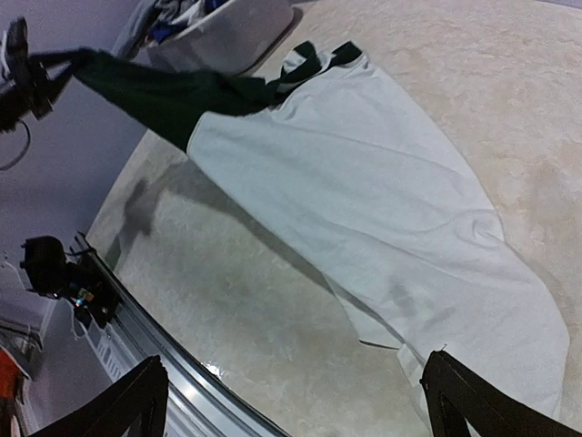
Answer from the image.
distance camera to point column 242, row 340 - 0.317 meters.
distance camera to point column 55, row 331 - 0.515 meters.
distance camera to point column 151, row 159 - 0.580 meters.
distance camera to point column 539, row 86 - 0.272 meters.
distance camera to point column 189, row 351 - 0.341 meters.
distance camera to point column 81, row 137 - 0.575 meters.
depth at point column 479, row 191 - 0.267 meters.
